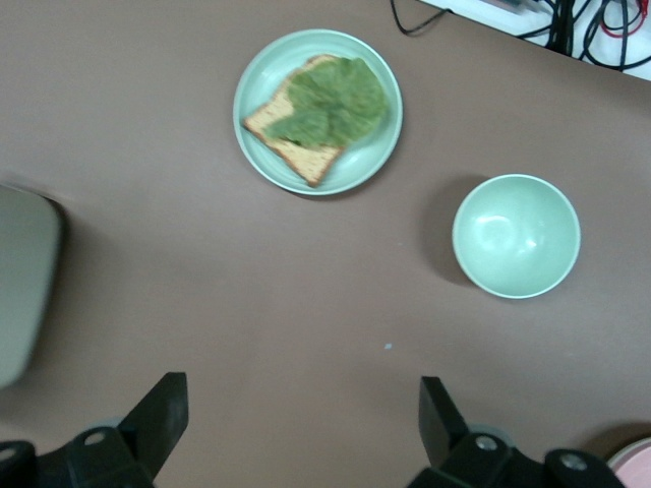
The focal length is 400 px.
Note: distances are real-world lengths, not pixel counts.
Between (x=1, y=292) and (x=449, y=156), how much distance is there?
52.6 cm

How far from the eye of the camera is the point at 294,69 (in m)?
0.478

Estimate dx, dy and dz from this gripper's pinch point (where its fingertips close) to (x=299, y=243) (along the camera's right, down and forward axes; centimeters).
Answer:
(-2.6, -6.8, 32.3)

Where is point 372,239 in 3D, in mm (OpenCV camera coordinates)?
(54, -11, 483)

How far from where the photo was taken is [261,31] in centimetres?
49.5

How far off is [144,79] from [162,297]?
27.9 cm

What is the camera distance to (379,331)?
0.480 metres

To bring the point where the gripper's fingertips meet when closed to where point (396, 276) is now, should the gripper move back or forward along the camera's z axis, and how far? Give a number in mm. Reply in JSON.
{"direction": "forward", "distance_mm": 316}

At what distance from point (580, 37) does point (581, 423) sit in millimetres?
465

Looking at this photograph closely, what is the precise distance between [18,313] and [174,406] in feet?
1.418

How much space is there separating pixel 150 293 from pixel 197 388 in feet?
0.439

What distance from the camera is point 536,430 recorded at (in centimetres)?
46.8

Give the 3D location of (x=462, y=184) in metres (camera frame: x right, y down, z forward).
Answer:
(0.163, -0.078, 0.479)

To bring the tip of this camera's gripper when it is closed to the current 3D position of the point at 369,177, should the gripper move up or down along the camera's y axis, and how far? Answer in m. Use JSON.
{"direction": "up", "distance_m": 0.147}

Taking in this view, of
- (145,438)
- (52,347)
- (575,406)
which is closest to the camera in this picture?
(145,438)

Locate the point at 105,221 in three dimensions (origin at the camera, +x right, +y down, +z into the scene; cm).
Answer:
(-28.5, -3.5, 50.0)

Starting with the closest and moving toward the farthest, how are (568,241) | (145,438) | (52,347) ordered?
(145,438)
(568,241)
(52,347)

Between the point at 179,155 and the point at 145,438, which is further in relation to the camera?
the point at 179,155

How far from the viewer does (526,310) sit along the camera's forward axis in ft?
1.551

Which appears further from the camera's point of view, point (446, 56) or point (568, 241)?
point (446, 56)

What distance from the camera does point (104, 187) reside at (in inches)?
19.70

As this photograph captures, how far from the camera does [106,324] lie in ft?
1.629

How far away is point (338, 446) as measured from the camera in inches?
18.83

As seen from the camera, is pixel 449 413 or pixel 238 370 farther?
pixel 238 370

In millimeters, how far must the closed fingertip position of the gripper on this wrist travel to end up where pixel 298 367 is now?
331

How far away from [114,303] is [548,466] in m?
0.516

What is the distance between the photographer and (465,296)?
47.7cm
